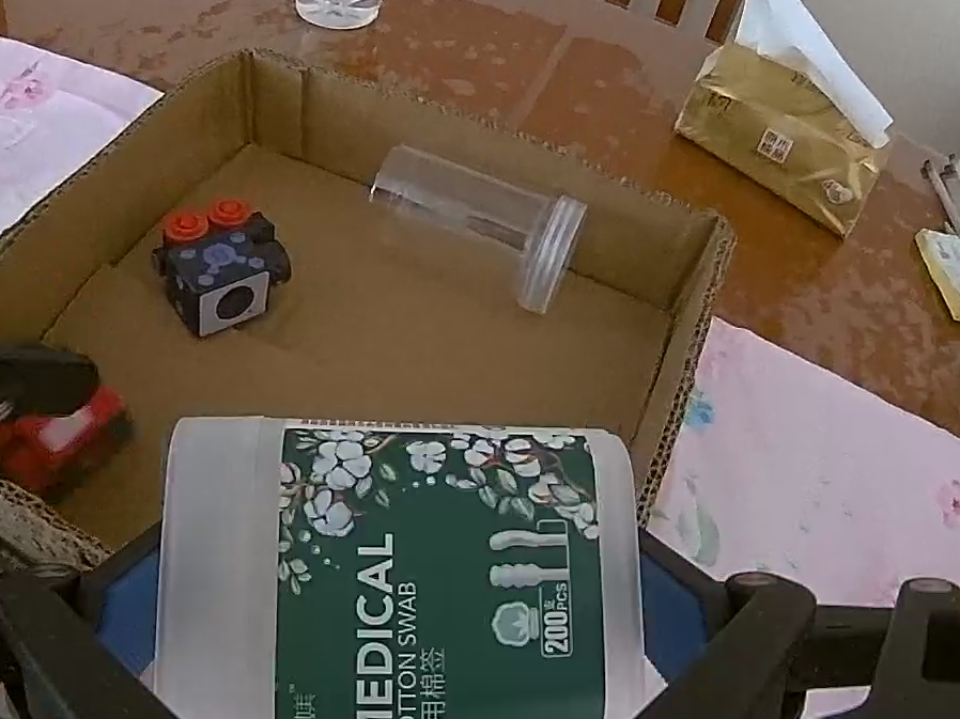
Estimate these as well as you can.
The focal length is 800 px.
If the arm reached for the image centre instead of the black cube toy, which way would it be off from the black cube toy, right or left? right
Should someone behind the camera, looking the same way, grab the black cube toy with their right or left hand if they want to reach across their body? right
